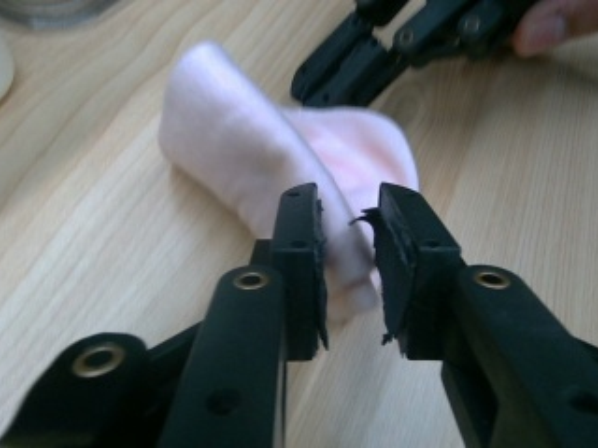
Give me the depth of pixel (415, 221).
7.2 centimetres
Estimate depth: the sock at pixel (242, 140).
10.1 centimetres
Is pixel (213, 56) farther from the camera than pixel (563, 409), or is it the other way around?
pixel (213, 56)
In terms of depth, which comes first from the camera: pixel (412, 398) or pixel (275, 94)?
pixel (412, 398)
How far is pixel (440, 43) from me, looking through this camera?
14.8 centimetres
